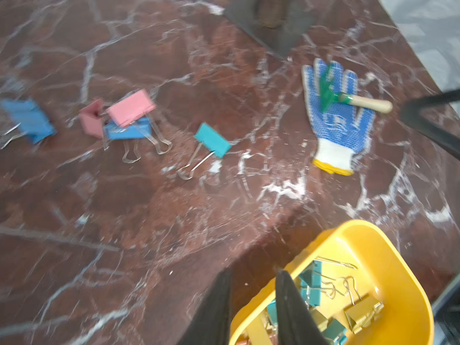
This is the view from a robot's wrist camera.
* **the pink clip seen at x=130, y=109 fingertip range:** 0.26 metres
* **lateral correction for the shallow yellow plastic storage box seen at x=356, y=243:** right
* **depth of the shallow yellow plastic storage box seen at x=356, y=243:** 0.30 metres
